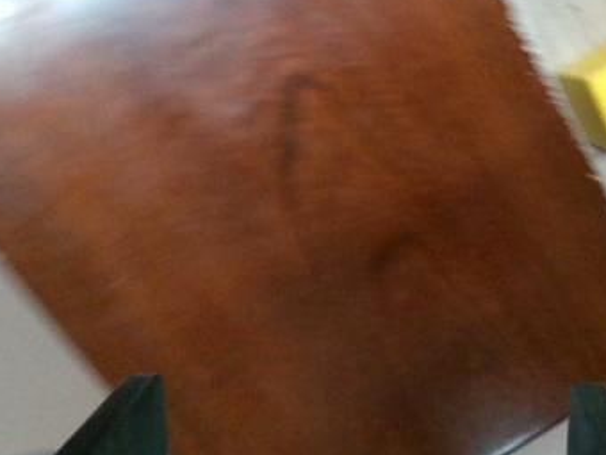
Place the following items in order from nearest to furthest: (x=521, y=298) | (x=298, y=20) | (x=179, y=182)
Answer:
(x=298, y=20) → (x=179, y=182) → (x=521, y=298)

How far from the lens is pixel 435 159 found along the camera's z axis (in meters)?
0.32

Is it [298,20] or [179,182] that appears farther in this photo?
[179,182]

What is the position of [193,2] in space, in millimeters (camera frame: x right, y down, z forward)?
(-46, -95, 292)

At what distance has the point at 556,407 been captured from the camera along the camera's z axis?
1.184 feet

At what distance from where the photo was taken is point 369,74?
30.3cm

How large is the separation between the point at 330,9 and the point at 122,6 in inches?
3.43

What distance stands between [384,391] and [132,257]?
14.0 centimetres

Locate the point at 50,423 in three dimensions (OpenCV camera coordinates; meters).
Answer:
(-0.202, 0.157, 0.591)

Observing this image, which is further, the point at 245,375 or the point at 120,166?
the point at 245,375

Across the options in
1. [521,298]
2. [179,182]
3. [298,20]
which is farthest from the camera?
[521,298]

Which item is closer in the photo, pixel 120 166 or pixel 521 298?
pixel 120 166

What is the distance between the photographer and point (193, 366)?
34.4 cm

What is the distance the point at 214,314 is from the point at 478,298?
0.421ft

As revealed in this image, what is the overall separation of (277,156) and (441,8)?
98 millimetres

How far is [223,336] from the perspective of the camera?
0.34 meters

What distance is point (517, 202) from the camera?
32.4 centimetres

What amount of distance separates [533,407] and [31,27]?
0.990 feet

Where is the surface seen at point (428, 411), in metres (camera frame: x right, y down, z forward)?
(0.065, 0.094, 0.358)

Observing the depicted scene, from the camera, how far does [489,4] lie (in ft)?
0.97

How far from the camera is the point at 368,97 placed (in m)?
0.31

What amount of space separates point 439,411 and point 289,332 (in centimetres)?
9.0

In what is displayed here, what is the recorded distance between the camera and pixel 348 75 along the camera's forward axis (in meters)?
0.30
